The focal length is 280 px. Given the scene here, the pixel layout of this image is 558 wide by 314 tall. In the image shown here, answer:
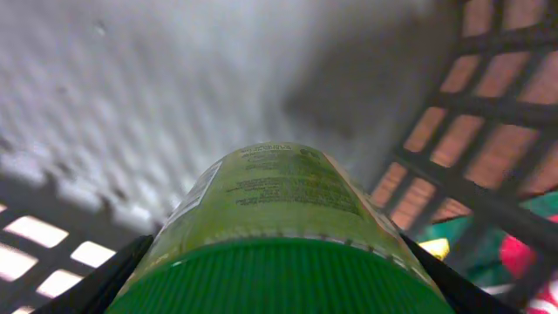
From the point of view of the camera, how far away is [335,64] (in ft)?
0.543

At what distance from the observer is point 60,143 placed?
16.8 centimetres

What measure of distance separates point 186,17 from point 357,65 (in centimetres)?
10.0

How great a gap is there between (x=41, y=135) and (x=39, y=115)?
12mm

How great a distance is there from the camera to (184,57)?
0.521 ft

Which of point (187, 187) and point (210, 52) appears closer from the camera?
point (210, 52)

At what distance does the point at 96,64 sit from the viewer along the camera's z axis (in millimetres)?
157

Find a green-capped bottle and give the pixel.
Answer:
(279,217)

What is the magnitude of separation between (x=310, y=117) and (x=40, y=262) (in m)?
0.164

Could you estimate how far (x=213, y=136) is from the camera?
0.172m

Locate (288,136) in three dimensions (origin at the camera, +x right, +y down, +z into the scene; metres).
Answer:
(0.007, -0.012, 0.176)

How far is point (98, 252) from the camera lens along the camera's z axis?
0.531 feet

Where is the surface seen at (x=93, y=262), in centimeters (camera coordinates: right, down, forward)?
(-10.1, 5.9, 15.5)

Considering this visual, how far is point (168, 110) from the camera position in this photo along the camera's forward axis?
0.547ft

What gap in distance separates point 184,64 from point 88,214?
111 millimetres

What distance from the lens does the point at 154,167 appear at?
0.578 ft

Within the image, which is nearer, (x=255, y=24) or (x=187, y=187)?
(x=255, y=24)
